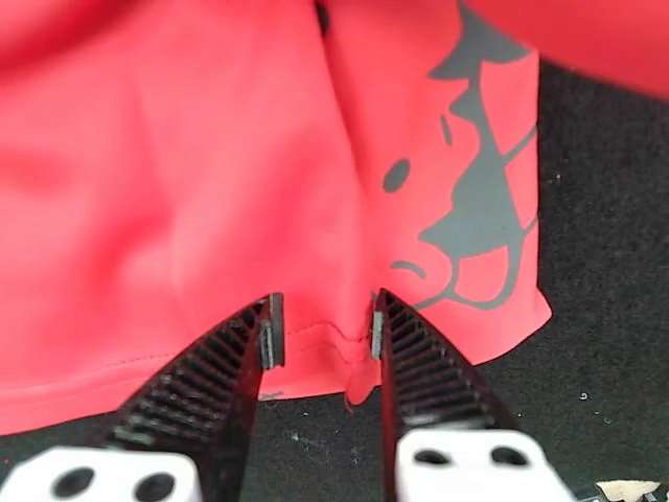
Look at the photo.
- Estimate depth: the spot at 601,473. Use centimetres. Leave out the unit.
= 18
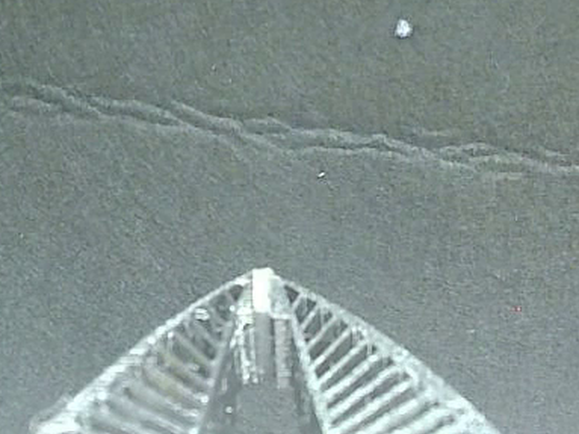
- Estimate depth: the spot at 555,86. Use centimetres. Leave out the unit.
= 29
